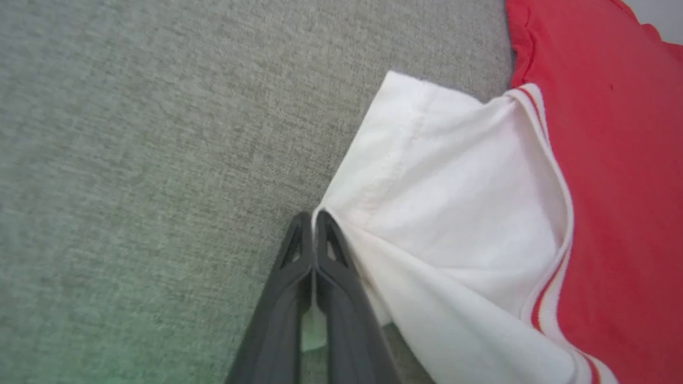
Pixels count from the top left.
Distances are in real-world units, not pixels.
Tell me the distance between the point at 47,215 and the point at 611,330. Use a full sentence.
The point at 47,215 and the point at 611,330 are 208 millimetres apart.
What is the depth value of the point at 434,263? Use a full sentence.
Measured from the camera, the point at 434,263 is 112 millimetres away.
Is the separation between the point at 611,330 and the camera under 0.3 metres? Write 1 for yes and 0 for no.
1
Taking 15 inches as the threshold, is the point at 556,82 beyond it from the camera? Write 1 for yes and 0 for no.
0
